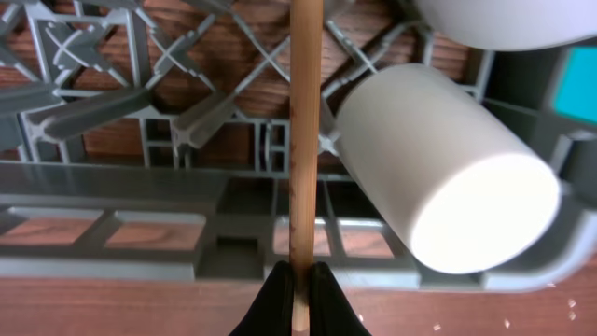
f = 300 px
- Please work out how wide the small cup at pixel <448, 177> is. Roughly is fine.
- 6 centimeters
